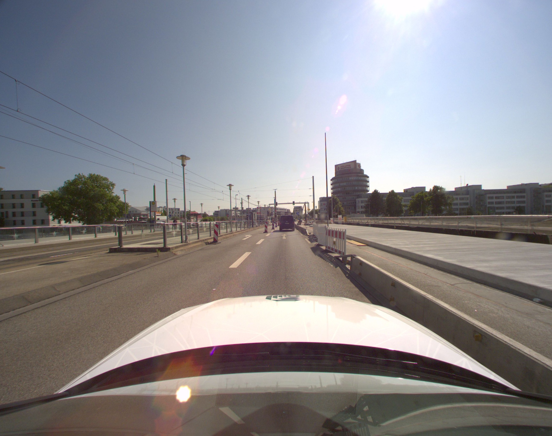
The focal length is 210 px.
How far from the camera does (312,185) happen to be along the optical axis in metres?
41.2

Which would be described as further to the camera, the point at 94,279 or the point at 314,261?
the point at 314,261

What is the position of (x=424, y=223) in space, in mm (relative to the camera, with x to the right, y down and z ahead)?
(11148, 468, 15905)

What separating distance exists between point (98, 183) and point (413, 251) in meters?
90.1

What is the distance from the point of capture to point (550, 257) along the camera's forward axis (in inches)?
230

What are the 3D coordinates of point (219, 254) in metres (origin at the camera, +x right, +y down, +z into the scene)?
(-2.61, 1.60, 8.93)

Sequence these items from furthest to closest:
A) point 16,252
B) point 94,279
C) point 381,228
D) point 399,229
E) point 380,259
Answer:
point 381,228 → point 399,229 → point 16,252 → point 380,259 → point 94,279

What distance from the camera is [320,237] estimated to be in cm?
1054

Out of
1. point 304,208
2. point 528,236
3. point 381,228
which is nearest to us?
point 528,236

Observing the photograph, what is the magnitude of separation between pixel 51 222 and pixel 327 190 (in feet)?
319

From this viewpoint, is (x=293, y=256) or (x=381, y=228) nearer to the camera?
(x=293, y=256)

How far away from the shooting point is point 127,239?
53.2 feet

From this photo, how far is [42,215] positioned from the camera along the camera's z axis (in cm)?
7131

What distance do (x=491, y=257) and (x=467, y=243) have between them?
3212 millimetres

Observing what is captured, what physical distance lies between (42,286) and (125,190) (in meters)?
19.5

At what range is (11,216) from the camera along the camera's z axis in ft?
231

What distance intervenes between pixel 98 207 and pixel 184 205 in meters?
74.8

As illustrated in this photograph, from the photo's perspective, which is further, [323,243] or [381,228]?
[381,228]

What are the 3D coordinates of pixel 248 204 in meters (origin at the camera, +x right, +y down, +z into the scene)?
(-4.32, -1.66, 28.56)

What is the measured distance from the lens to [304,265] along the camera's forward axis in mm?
6390

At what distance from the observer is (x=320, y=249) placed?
9.95 meters

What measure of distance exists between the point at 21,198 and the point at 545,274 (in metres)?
116

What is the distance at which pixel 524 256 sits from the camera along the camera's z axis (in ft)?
19.9
